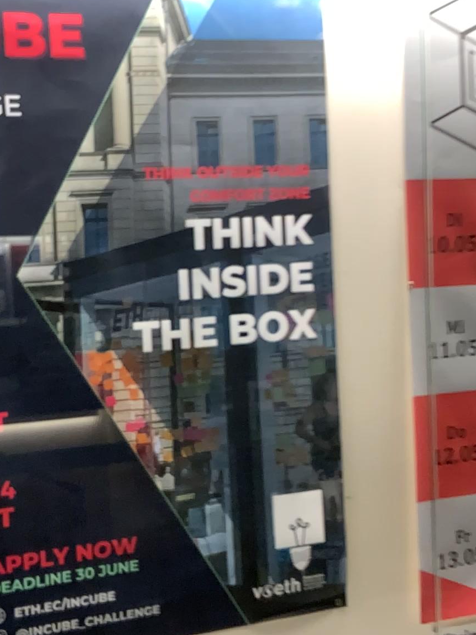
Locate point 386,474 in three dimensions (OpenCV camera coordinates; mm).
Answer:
(268, 285, 1638)

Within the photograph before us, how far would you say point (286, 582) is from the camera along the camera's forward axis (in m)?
1.57

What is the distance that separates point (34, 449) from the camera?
139 cm

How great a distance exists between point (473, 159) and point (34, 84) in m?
0.81

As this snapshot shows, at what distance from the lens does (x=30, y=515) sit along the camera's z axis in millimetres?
1393

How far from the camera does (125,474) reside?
1.45m

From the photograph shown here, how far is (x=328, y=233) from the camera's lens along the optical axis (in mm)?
1566

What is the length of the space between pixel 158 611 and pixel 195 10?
0.99m

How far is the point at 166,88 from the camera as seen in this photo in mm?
1438

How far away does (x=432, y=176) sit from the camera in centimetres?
164

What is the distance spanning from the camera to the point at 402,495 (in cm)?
165

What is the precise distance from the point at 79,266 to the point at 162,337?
0.18m

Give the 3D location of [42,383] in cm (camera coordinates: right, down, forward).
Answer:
(-31, 10, 139)

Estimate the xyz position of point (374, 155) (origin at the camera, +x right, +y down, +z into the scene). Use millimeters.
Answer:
(239, -287, 1599)

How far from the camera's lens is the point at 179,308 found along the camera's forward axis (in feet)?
4.82

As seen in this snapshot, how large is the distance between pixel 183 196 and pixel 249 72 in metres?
0.24
